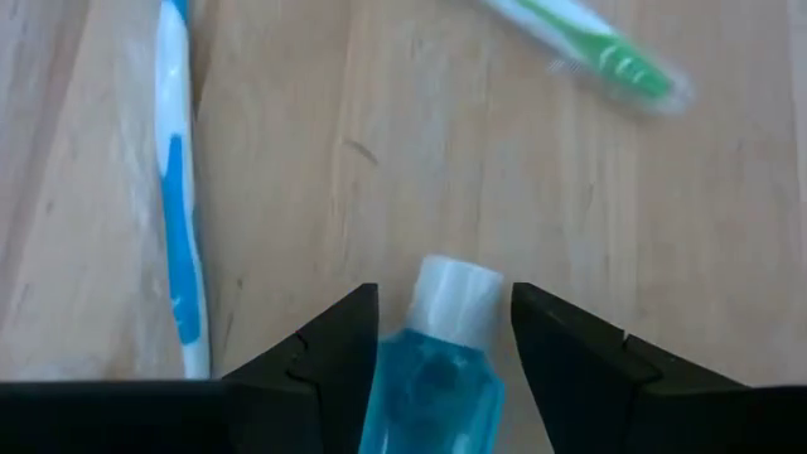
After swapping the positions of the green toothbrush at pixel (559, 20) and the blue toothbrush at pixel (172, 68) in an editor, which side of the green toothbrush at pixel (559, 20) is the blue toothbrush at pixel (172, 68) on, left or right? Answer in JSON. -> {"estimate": "right"}
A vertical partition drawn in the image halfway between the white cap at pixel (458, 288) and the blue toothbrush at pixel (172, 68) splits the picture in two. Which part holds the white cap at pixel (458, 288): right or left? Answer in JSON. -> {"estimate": "right"}
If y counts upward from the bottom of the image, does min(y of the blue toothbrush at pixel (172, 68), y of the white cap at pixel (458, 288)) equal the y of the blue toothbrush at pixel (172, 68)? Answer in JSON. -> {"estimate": "no"}
